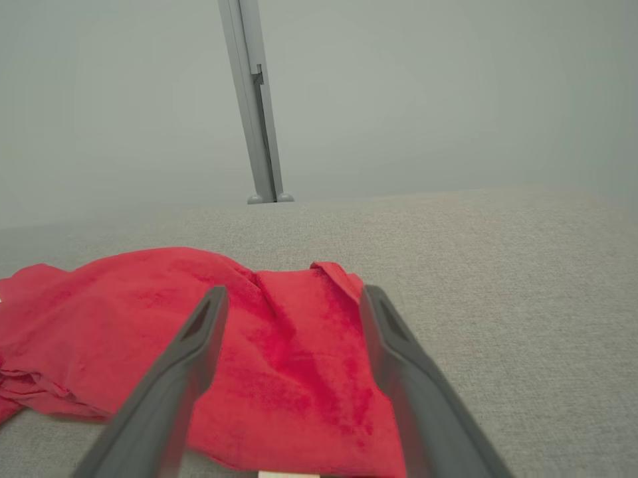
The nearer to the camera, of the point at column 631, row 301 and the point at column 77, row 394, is the point at column 77, row 394.
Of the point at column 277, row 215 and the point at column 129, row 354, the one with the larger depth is the point at column 277, row 215.
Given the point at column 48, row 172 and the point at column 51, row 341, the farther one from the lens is the point at column 48, row 172.
